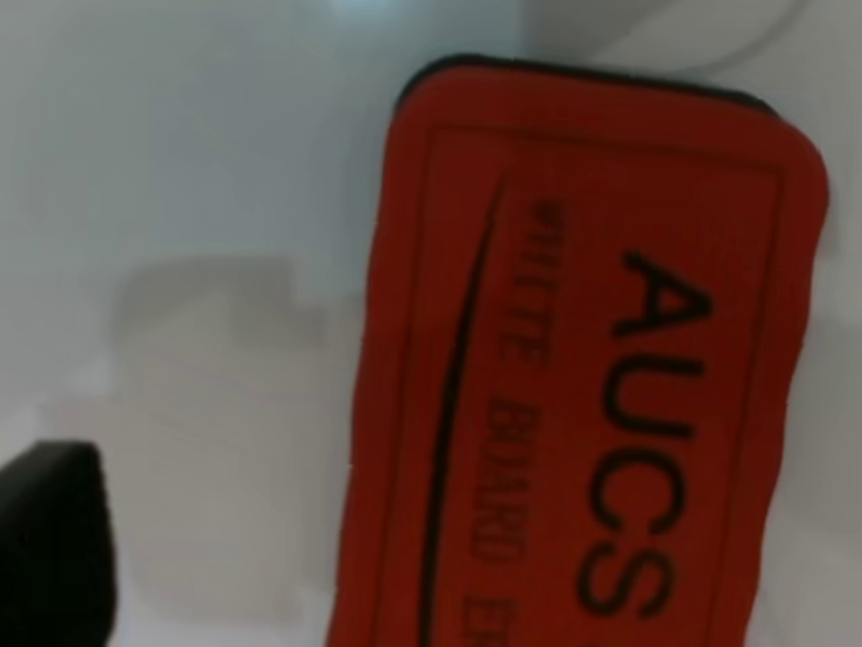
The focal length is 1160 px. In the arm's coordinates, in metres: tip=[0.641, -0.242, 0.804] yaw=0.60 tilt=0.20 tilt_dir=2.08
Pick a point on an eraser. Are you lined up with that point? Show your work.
Eraser: at (571, 381)
Spot straight below the gripper: (522, 357)
Gap right in the image ≈ 0.007 m
Gap up in the image ≈ -0.004 m
Image right, in the arm's axes = (cos(yaw), sin(yaw)) = (cos(0.60), sin(0.60)) = (0.825, 0.565)
Image up, in the arm's axes = (-sin(yaw), cos(yaw)) = (-0.565, 0.825)
Move = gap right × image right + gap up × image up = 0.007 × (0.825, 0.565) + (-0.004) × (-0.565, 0.825) = (0.008, 0.001) m
New position = tip + move = (0.641, -0.242) + (0.008, 0.001) = (0.649, -0.241) m
Length of the move = √(0.008² + 0.001²) = 0.008 m
Lined up (within 0.02 m)? 0.008 < 0.02, so yes
